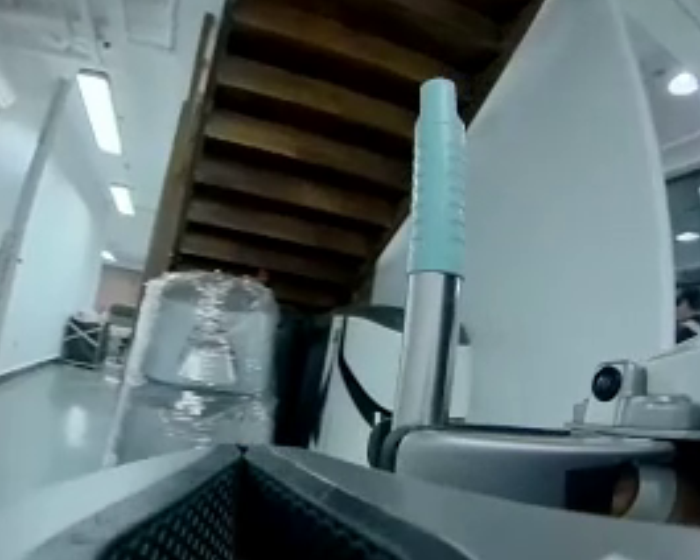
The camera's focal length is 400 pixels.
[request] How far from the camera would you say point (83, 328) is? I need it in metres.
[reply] 3.96
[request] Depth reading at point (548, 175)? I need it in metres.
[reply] 1.54
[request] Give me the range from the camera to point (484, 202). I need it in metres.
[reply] 1.84
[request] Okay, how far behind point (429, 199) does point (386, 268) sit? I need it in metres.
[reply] 2.39
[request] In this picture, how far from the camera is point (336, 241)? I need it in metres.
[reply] 2.40
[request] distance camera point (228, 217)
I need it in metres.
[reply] 2.11
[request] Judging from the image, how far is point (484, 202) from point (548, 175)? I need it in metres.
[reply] 0.35
